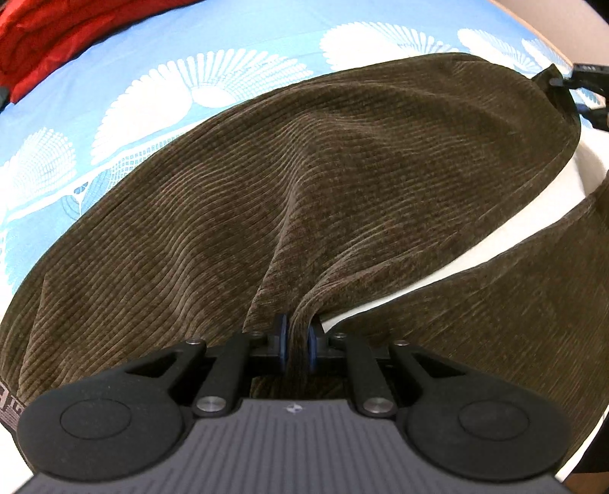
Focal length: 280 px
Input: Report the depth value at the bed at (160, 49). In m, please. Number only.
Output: 0.314
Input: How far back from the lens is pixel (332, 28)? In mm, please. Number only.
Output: 326
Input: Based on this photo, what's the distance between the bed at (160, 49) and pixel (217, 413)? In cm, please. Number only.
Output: 48.1
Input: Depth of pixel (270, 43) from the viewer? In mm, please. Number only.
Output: 305
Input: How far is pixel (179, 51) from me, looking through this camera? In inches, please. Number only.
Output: 12.1
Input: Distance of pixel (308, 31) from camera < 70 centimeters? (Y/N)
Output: Y
